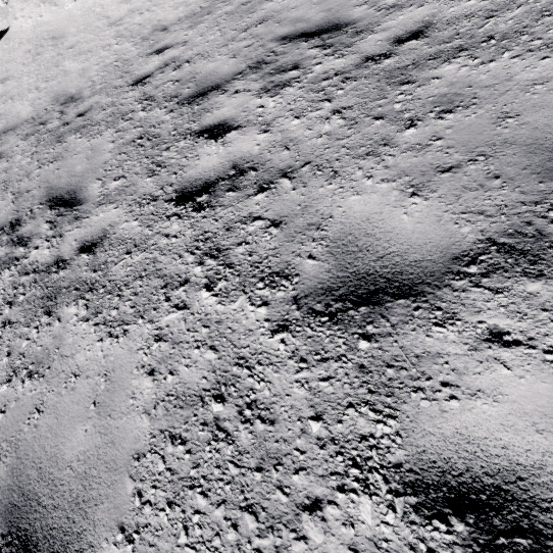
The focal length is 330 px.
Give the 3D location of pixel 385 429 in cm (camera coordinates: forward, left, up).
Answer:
(162, -52, -74)

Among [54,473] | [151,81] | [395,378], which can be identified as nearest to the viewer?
[395,378]

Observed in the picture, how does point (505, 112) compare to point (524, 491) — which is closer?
point (524, 491)

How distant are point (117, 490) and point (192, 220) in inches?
87.9

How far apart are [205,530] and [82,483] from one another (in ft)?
3.16

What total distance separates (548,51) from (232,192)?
2719 millimetres

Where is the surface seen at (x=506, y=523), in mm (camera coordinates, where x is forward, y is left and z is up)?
(1309, -874, -943)

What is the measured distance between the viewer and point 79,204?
4.18 meters

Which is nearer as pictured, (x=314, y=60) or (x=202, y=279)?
(x=202, y=279)

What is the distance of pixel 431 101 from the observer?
279cm

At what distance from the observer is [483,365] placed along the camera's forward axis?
63.4 inches

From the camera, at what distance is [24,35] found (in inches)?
392

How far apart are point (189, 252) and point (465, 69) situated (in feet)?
9.34

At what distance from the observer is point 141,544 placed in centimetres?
173

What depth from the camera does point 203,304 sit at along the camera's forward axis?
2.52 metres

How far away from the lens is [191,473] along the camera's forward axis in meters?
1.84

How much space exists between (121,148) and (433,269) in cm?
456

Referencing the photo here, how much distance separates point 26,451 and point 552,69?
4.76 meters

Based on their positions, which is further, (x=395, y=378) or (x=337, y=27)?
(x=337, y=27)

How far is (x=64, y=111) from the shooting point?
657 cm

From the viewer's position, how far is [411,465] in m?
1.51

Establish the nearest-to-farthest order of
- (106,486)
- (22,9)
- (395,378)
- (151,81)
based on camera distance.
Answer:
(395,378) < (106,486) < (151,81) < (22,9)

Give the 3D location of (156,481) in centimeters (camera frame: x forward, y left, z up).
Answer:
(189, 71, -120)
